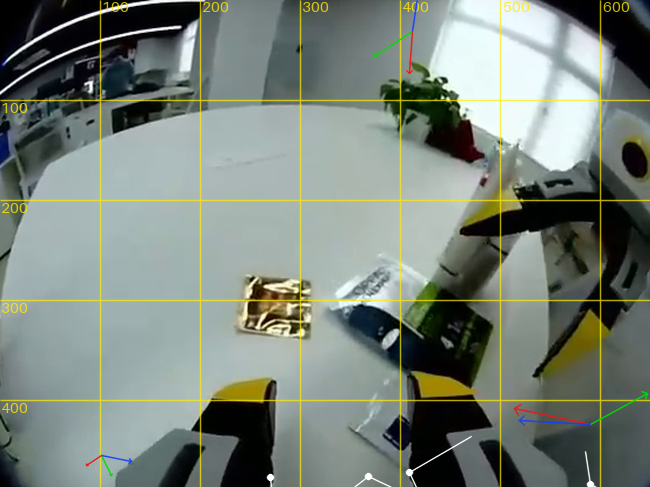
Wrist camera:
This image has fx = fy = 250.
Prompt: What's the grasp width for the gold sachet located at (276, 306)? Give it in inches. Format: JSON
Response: {"result_in": 2.5}

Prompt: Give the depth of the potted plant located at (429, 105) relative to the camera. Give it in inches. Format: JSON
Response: {"result_in": 31.1}

